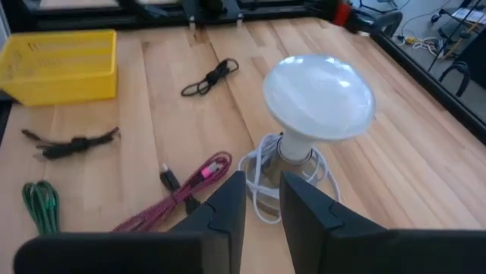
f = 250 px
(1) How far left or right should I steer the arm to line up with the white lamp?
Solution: Right: 5.0 cm.
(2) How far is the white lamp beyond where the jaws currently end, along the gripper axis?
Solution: 9.4 cm.
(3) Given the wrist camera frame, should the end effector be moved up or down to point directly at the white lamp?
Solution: Up.
